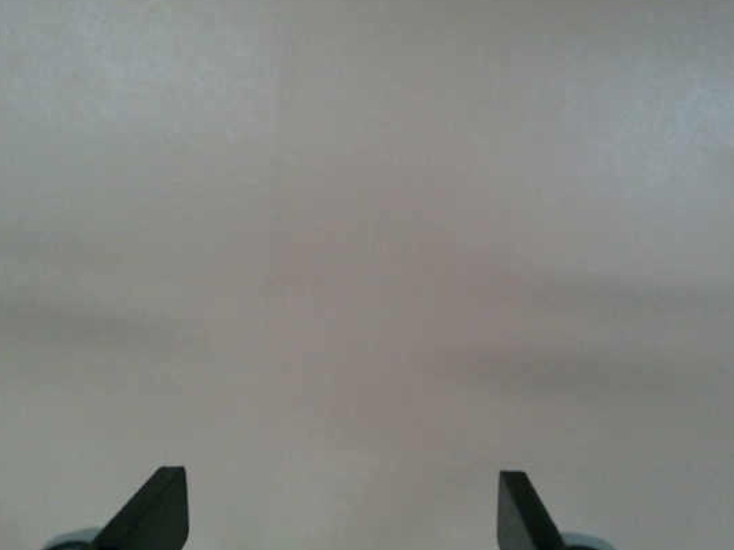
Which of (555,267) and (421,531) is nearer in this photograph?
(555,267)

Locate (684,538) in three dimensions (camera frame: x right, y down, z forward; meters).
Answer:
(0.409, 0.340, 0.656)

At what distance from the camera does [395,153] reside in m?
0.556

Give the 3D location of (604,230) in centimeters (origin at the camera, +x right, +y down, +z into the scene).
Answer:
(25.9, -4.8, 56.9)

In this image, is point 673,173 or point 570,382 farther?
point 570,382

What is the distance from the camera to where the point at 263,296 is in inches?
23.48

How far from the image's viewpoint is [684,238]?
0.569 meters

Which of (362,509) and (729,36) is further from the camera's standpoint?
(362,509)

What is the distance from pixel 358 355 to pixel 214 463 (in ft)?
0.748

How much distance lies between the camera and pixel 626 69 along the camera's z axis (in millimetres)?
531

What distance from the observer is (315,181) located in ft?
1.852

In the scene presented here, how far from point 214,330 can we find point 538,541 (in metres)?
0.539

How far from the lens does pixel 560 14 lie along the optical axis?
0.521 meters

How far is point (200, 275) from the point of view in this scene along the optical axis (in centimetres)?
59.3

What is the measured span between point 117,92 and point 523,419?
0.574 m

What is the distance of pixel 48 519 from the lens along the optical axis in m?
0.673

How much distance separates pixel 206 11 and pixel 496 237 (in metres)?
0.373

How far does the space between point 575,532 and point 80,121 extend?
0.753 m

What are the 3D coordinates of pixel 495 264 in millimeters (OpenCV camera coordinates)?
(141, -11, 581)

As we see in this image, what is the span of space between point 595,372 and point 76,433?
62.5 cm

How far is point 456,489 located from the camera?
0.647 m
